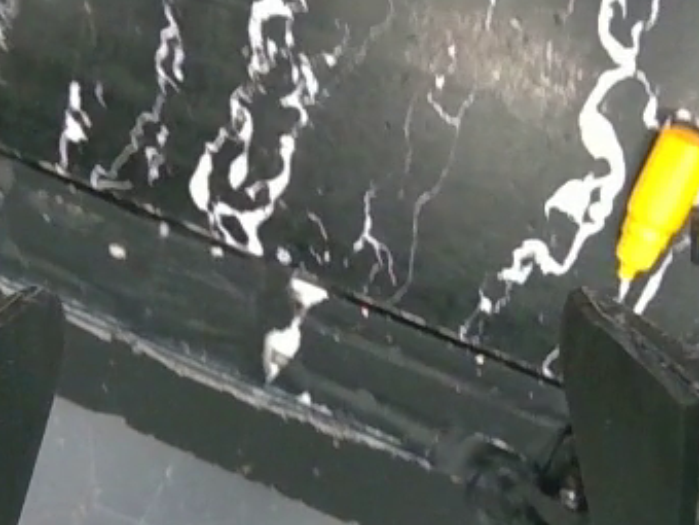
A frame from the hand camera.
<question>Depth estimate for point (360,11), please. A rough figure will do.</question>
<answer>34 cm</answer>
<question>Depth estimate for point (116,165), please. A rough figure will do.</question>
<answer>40 cm</answer>
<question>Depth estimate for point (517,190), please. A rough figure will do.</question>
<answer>35 cm</answer>
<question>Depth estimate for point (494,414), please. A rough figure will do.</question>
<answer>40 cm</answer>
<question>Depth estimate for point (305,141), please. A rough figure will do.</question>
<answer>37 cm</answer>
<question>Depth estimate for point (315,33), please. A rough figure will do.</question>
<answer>35 cm</answer>
